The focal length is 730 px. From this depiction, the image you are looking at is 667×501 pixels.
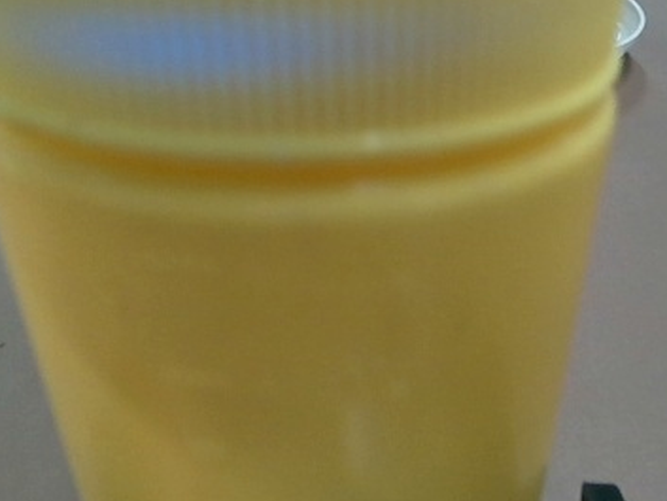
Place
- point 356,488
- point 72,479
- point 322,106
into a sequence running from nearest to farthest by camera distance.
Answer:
1. point 322,106
2. point 356,488
3. point 72,479

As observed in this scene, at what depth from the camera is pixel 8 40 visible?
0.251 feet

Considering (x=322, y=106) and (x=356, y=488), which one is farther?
(x=356, y=488)

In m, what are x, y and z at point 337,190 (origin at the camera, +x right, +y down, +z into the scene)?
(0.001, -0.006, 0.078)

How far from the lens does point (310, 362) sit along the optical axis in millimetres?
85

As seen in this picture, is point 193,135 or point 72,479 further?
point 72,479

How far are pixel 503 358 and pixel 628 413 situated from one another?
0.140 meters

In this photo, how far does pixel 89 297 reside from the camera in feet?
0.283

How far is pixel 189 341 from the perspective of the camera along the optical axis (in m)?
0.085

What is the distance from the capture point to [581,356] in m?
0.235

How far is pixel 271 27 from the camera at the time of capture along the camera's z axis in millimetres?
70

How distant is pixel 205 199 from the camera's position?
0.253 feet

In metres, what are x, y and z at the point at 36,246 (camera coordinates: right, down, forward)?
(-0.033, 0.000, 0.087)

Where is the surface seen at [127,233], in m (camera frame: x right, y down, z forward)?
(-0.021, -0.002, 0.080)

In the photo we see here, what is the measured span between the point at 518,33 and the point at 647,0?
1.753ft

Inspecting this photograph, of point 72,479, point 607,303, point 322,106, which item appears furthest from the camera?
point 607,303

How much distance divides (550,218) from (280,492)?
49 millimetres

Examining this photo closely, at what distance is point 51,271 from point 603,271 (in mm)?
228

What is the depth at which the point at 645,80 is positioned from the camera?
1.353 feet

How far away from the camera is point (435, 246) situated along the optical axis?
3.30 inches

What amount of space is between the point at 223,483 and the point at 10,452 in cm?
14.9

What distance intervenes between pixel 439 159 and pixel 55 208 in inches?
1.63
